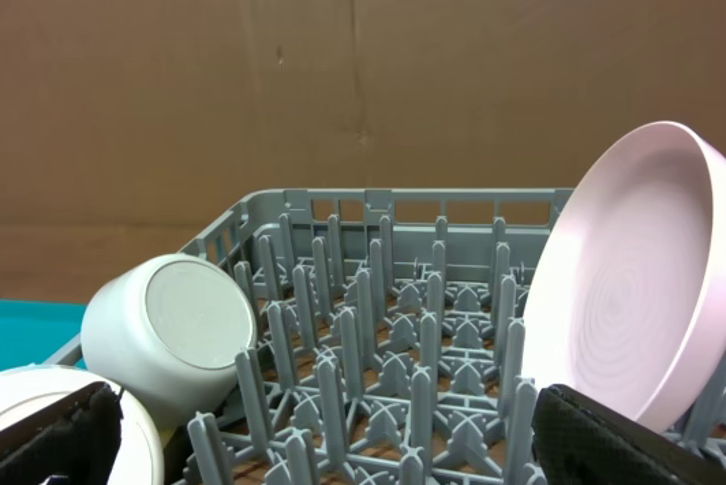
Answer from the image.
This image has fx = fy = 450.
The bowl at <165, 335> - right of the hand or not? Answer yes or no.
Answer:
no
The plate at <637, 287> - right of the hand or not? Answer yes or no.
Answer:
yes
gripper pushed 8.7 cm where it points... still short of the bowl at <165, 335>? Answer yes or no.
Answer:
yes
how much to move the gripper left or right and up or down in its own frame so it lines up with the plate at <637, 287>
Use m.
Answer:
right 0.170 m / down 0.050 m
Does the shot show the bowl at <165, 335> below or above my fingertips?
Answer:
above
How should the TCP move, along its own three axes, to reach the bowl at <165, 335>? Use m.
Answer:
left 0.096 m / down 0.089 m / forward 0.146 m
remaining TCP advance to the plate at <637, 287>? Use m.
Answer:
0.138 m
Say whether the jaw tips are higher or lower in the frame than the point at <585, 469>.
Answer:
higher
